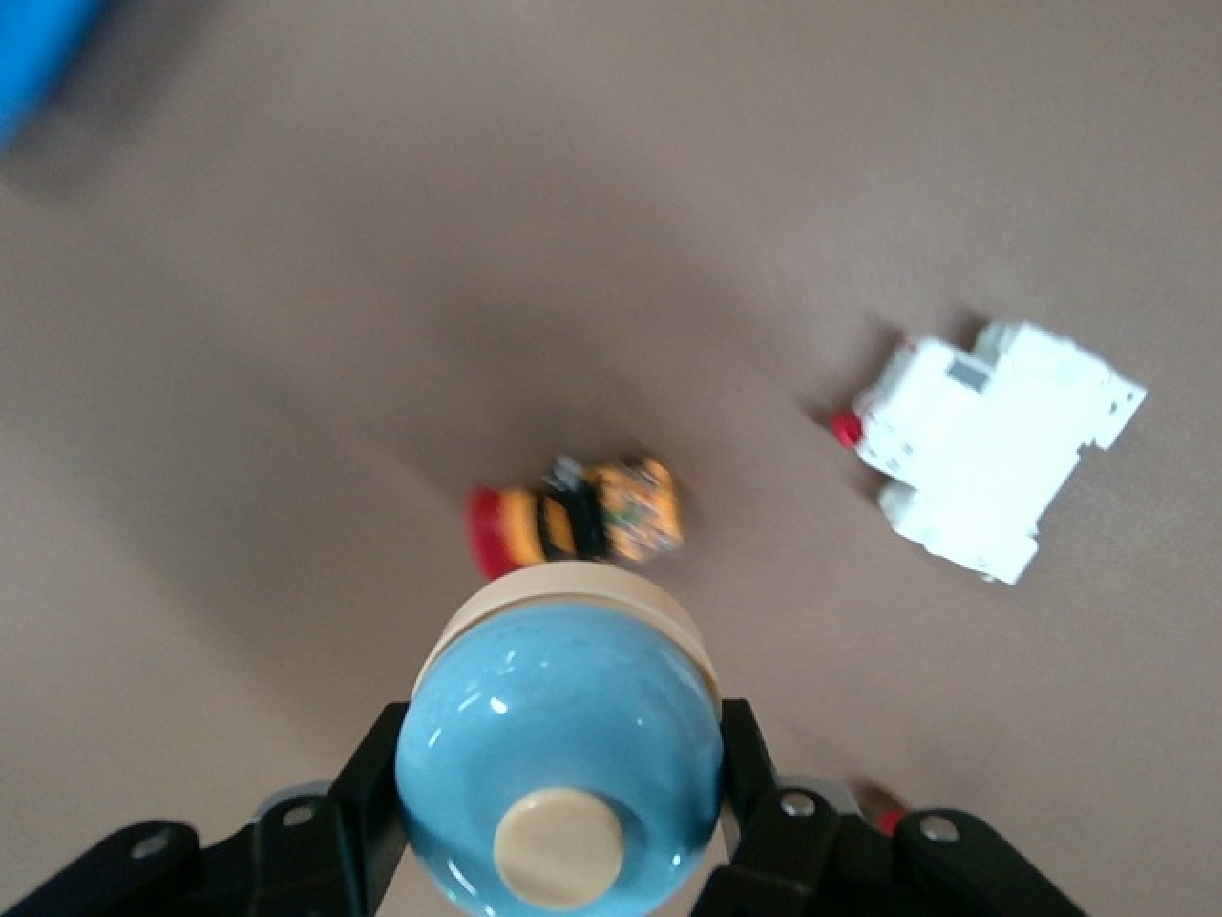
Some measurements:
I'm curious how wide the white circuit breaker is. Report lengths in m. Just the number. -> 0.066
